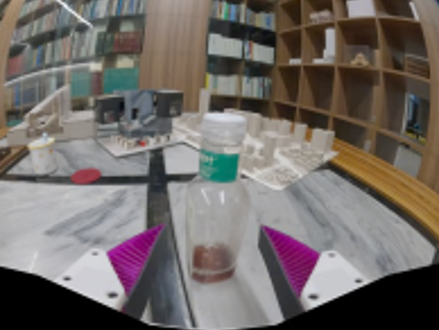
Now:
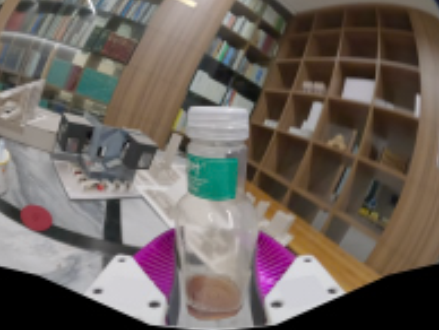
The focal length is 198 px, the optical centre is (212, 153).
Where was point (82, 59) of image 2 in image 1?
[98, 65]
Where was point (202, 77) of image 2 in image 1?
[216, 39]
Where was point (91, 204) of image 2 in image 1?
[136, 156]
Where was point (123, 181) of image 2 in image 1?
[163, 134]
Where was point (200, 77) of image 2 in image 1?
[214, 40]
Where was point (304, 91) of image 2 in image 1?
[313, 22]
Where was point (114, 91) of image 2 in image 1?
[139, 79]
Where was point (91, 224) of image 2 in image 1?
[137, 168]
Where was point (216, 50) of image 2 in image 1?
[218, 12]
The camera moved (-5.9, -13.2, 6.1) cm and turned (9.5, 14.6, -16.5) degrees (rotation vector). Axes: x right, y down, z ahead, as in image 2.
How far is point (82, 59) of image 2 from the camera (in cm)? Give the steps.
Same point in image 1: (98, 65)
Lens distortion: too large to triangulate
Estimated depth ≈ 164.7 cm
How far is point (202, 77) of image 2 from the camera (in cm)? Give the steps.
Same point in image 1: (216, 39)
Lens distortion: too large to triangulate
Estimated depth ≈ 221.3 cm
